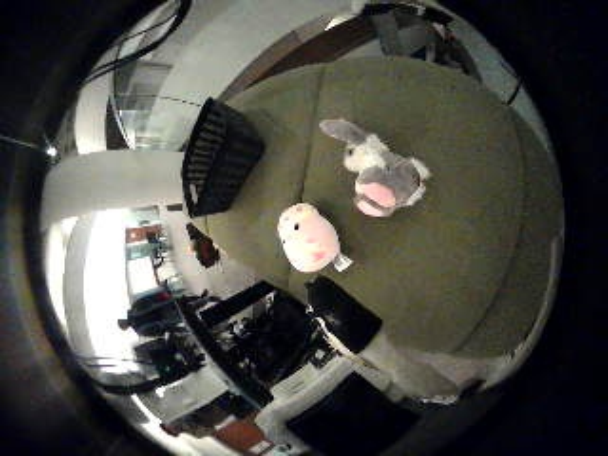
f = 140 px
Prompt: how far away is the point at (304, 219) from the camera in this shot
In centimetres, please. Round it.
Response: 26 centimetres

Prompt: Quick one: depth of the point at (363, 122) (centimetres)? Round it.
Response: 25 centimetres

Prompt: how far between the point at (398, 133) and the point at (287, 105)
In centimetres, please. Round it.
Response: 30 centimetres

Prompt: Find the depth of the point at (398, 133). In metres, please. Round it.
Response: 0.22 metres

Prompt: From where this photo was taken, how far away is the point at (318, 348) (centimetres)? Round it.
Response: 51 centimetres

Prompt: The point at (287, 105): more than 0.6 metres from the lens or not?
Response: no

